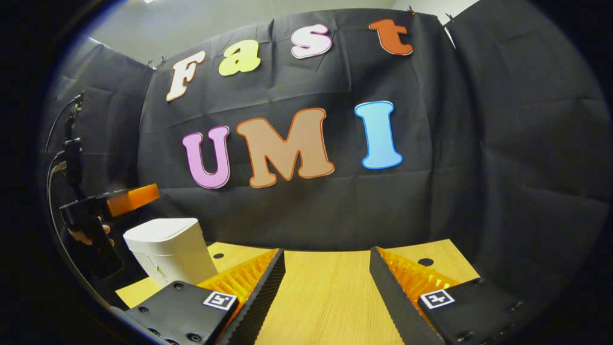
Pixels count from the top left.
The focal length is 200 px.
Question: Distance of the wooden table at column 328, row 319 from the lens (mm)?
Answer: about 364 millimetres

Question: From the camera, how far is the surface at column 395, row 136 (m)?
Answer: about 0.683 metres

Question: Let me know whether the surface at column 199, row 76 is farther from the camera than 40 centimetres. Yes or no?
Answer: yes

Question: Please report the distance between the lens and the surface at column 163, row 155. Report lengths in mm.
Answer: about 914 millimetres

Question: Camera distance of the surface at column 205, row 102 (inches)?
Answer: about 33.5 inches

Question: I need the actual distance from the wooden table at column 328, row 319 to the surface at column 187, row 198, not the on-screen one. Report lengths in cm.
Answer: about 90.6 centimetres

